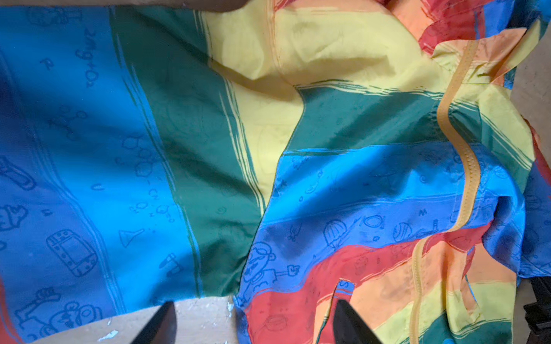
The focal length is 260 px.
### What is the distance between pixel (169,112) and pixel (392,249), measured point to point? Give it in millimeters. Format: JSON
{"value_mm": 274}

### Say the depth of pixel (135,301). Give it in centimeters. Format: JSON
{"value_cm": 16.4}

